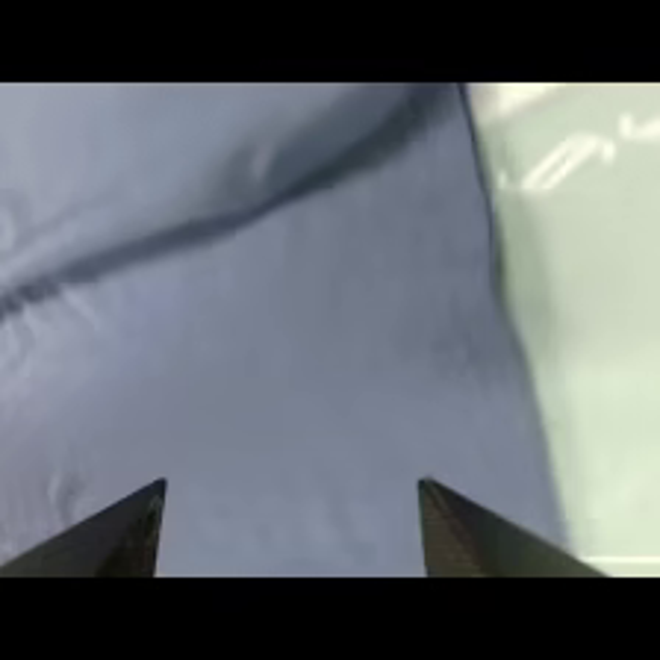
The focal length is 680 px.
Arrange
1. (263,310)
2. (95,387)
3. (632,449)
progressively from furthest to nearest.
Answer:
(95,387) → (263,310) → (632,449)

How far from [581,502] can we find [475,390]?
1.92 inches

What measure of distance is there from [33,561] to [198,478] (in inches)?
8.69

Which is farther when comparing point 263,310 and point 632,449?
point 263,310

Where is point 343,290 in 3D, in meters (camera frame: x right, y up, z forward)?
(0.022, 0.030, 0.262)

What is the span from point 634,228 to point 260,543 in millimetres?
220

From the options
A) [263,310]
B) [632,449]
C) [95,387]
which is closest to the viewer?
[632,449]

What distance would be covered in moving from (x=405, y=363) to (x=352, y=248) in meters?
0.048

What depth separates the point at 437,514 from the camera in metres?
0.177

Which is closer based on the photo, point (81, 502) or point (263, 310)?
point (263, 310)

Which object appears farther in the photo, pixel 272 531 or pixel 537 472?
pixel 272 531

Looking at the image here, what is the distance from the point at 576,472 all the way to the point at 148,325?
0.222 m

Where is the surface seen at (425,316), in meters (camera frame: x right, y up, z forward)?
(0.049, 0.018, 0.239)

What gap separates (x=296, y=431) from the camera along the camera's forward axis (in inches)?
11.76

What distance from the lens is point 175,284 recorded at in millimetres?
331

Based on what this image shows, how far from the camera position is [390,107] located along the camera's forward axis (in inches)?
9.00

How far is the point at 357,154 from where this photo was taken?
242mm

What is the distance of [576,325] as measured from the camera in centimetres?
20.4

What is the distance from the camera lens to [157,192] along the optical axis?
0.323 metres

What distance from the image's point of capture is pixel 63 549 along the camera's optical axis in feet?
0.467

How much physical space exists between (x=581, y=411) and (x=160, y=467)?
0.782 ft

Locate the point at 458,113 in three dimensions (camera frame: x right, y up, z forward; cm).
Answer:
(5.4, 8.0, 21.3)

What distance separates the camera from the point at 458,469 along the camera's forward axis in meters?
0.246
